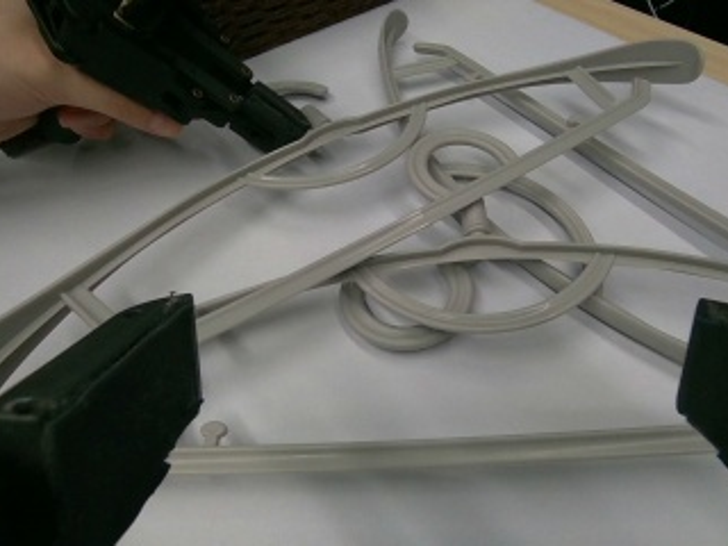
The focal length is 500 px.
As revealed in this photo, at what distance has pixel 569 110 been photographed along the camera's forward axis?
33.4 centimetres

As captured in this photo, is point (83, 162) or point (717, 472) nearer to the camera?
point (717, 472)

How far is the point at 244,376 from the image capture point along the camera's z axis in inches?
8.98

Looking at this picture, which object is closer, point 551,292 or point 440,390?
point 440,390

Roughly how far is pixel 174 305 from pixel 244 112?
222 mm

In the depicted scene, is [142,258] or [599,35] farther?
[599,35]

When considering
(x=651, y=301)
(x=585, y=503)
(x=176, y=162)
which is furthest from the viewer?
(x=176, y=162)

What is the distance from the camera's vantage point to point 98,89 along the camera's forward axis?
0.840 feet

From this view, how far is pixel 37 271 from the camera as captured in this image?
10.82 inches

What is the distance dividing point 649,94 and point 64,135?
0.359m

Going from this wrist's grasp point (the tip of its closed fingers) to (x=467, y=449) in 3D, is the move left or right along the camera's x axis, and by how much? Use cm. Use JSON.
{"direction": "right", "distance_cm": 2.8}

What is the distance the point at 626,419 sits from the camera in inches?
7.96

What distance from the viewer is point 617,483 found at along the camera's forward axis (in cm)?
18.7

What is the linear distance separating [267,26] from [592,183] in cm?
27.2

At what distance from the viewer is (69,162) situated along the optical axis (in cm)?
32.8

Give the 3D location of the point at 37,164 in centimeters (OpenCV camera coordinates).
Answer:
(-21.1, -7.0, 32.8)

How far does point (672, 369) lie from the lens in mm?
214

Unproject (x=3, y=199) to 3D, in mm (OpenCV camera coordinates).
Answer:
(-220, -45, 311)

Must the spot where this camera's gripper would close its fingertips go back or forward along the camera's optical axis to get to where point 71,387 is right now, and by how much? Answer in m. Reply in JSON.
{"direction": "back", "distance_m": 0.048}

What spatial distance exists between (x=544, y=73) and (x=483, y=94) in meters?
0.042

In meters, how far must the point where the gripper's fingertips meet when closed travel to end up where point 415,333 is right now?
0.122

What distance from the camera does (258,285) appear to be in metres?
0.255

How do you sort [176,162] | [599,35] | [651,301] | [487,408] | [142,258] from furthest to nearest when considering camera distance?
[599,35], [176,162], [142,258], [651,301], [487,408]

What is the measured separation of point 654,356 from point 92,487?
228mm

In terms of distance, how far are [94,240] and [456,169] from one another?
213 mm

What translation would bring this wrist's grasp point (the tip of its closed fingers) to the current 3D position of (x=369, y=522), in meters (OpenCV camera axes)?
(-0.012, 0.088, 0.076)

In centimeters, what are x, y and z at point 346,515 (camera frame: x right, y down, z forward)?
(-0.6, 9.3, 19.0)
